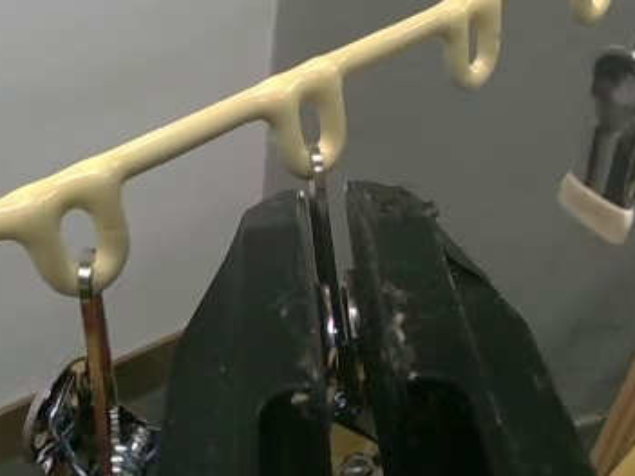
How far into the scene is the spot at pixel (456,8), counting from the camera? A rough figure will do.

around 5 inches

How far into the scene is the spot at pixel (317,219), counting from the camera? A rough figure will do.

around 4 inches

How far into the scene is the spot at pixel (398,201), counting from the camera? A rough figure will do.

around 4 inches

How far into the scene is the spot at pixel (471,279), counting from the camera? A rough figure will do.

around 3 inches

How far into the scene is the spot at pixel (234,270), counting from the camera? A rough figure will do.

around 3 inches

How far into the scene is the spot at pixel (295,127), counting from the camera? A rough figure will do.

around 4 inches

